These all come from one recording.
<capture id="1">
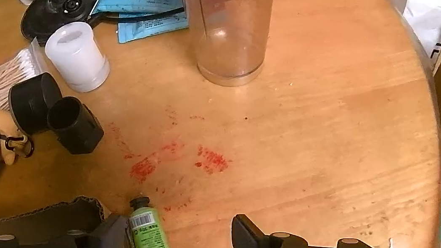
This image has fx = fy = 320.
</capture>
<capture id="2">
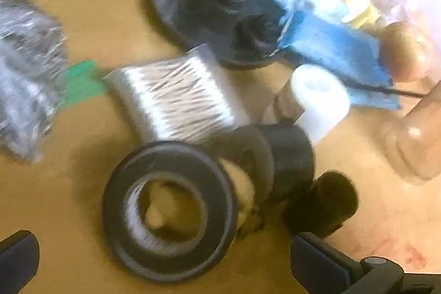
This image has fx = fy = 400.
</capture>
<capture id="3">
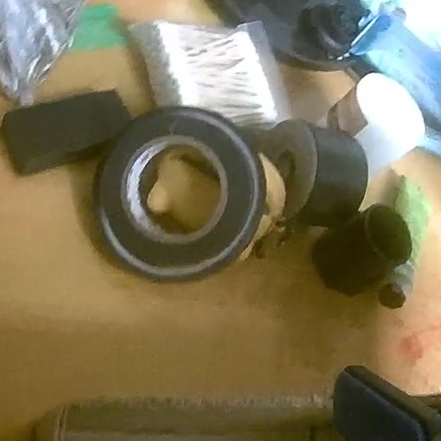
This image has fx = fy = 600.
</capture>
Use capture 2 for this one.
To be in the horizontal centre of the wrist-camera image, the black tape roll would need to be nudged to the right.
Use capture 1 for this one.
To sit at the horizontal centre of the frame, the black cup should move right.
